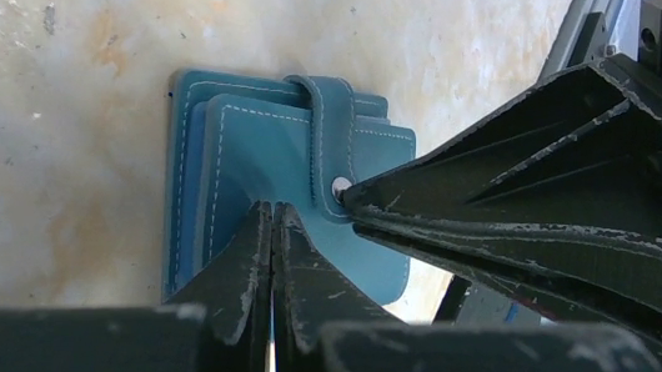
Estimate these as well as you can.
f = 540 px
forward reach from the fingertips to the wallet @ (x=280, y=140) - 0.02 meters
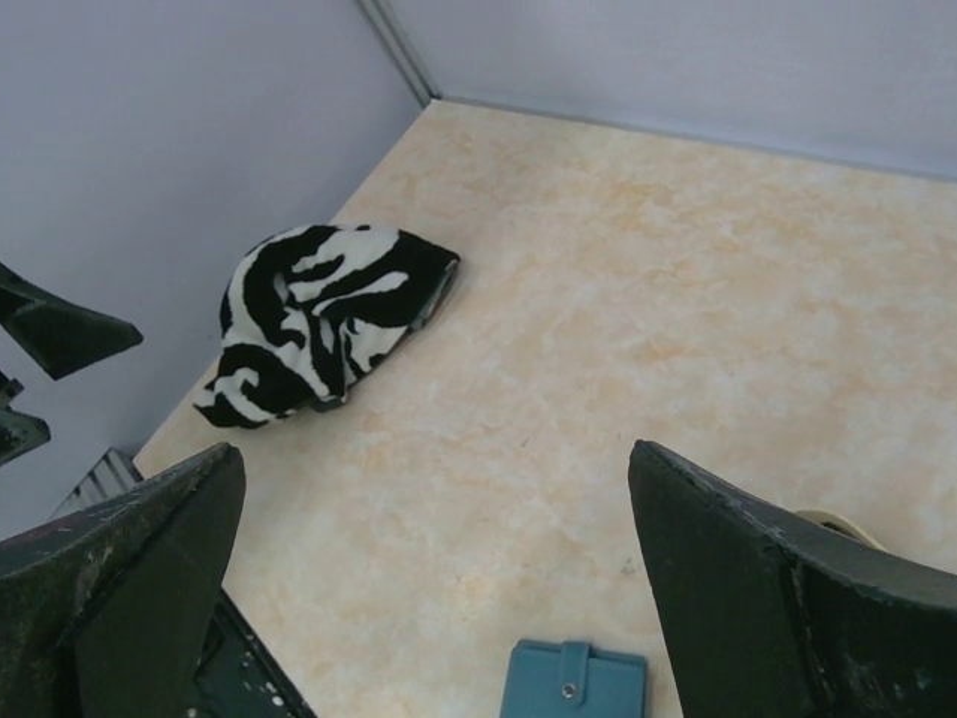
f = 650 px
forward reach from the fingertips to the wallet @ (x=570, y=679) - 0.05 meters
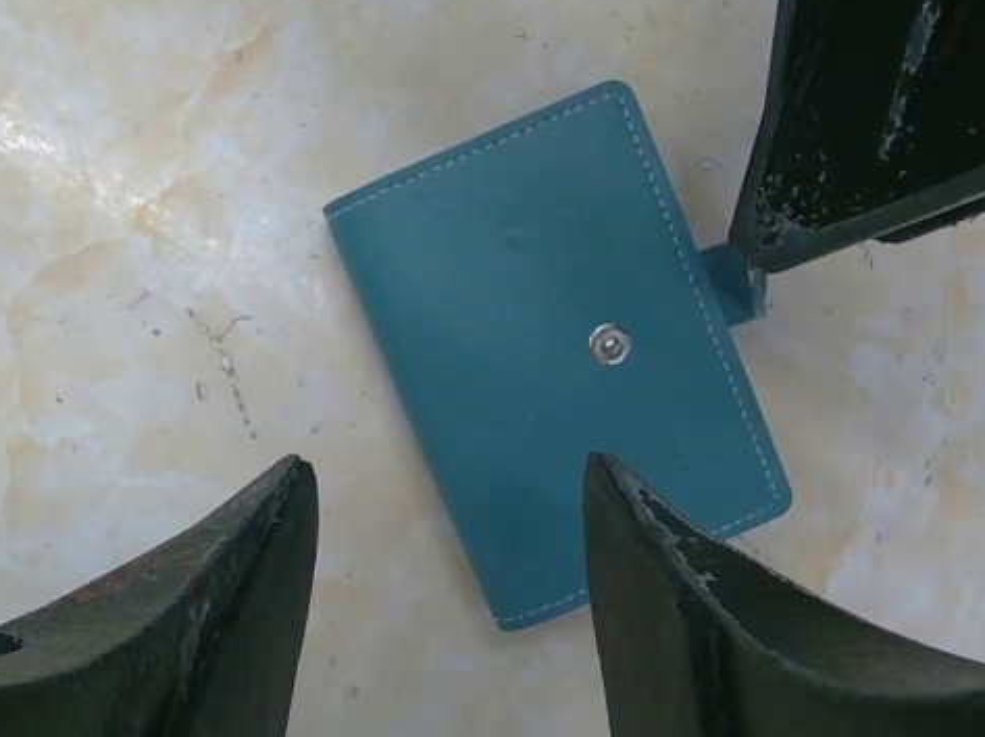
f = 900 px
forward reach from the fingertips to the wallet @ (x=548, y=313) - 0.05 meters
